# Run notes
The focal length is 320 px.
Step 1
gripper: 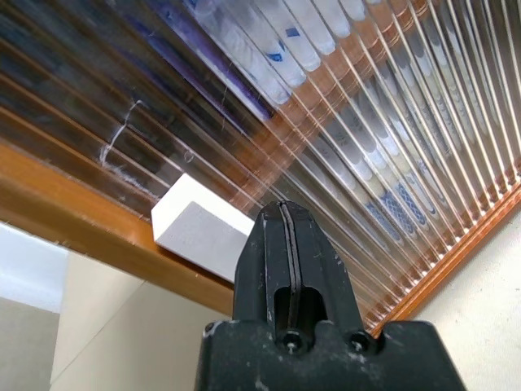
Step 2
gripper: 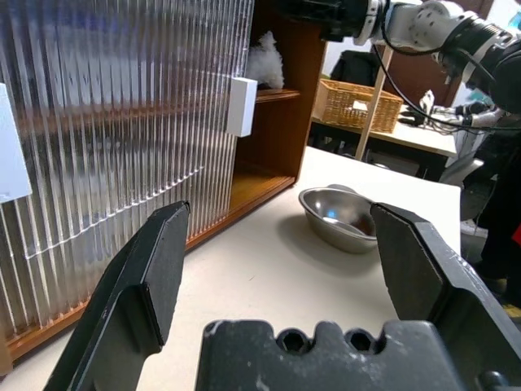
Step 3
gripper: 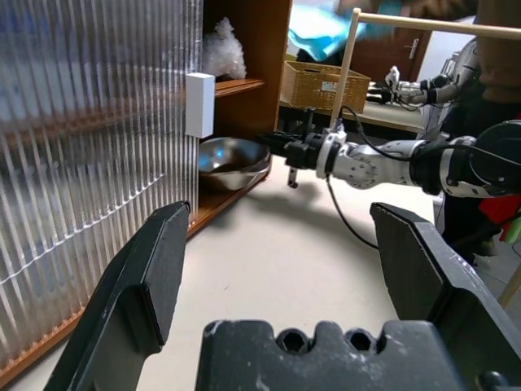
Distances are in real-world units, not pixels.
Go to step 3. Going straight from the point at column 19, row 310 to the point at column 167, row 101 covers 7.9 in.
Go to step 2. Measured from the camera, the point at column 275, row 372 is 2.1 in away.
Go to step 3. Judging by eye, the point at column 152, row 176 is 11.9 in from the camera.
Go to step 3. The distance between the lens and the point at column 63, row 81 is 8.1 in.
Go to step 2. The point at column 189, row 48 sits 10.9 in from the camera.
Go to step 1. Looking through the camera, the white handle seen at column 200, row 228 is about 3.8 in away.
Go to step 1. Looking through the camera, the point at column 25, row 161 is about 3.3 in away.
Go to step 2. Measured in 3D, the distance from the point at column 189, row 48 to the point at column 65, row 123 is 5.0 in.
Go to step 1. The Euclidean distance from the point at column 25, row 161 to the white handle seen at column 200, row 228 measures 1.9 in.
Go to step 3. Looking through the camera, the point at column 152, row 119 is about 11.2 in away.
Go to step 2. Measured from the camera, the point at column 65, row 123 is 8.2 in away.
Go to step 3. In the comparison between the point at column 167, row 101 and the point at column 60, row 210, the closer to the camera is the point at column 60, row 210.
